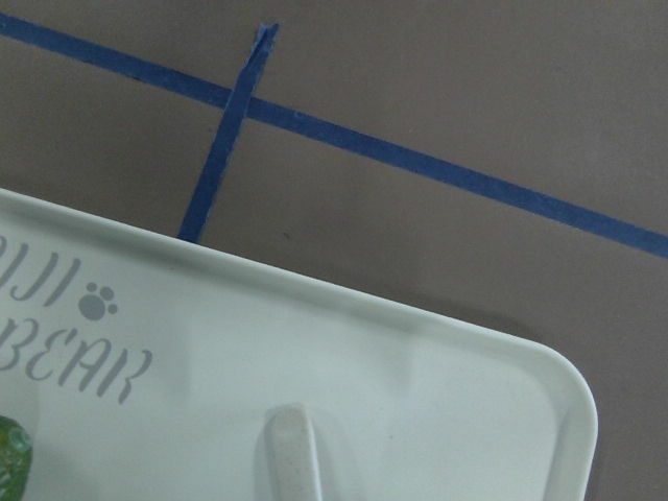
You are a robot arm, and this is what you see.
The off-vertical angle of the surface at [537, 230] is 90°.
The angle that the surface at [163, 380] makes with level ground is 0°.
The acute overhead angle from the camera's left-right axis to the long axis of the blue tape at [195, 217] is 71°.
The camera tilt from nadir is 6°.
